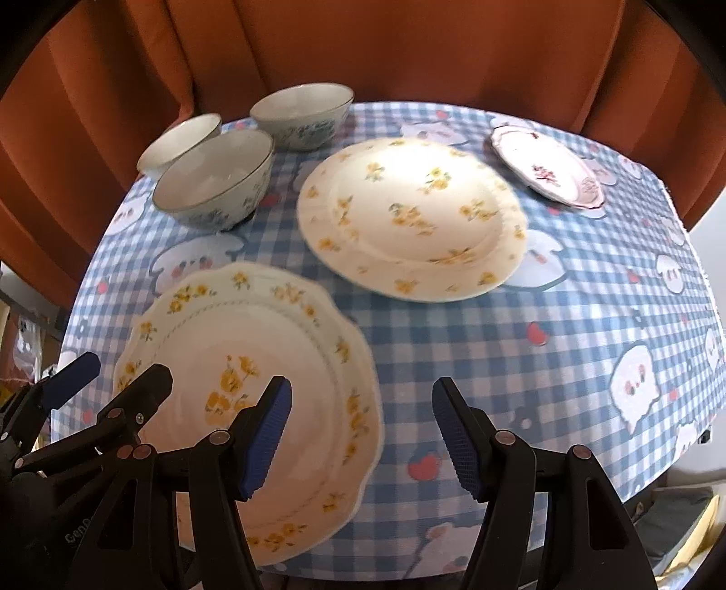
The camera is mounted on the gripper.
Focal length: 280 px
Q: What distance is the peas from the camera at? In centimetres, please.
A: Not in frame.
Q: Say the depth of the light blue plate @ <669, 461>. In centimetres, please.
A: No light blue plate visible.
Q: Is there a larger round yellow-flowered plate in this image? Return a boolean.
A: True
